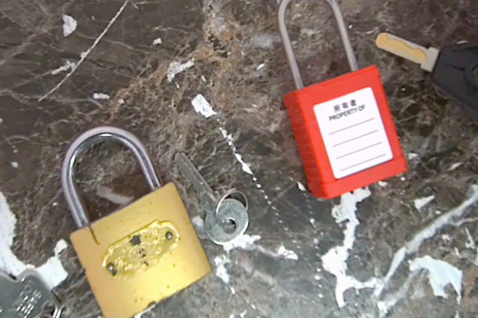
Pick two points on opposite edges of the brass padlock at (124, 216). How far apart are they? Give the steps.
Real span ~ 4.8 cm
Edges: (70, 240), (179, 193)
Span in pixels = sqrt((179 - 70)**2 + (240 - 193)**2) = 119 px
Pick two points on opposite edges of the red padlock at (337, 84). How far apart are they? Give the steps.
Real span ~ 4.2 cm
Edges: (283, 101), (379, 72)
Span in pixels = sqrt((379 - 283)**2 + (101 - 72)**2) = 100 px
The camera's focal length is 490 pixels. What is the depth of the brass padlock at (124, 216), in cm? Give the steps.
Distance = focal length * real span / span in pixels = 490 * 4.8 / 119 = 19.8 cm
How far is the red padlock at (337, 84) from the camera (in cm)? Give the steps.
Distance = focal length * real span / span in pixels = 490 * 4.2 / 100 = 20.6 cm
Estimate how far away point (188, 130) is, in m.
0.222
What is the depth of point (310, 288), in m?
0.223
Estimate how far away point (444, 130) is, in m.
0.236
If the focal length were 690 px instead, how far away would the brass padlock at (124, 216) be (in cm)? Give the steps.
Distance = focal length * real span / span in pixels = 690 * 4.8 / 119 = 27.8 cm
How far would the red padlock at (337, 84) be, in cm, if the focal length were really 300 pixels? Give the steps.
Distance = focal length * real span / span in pixels = 300 * 4.2 / 100 = 12.6 cm
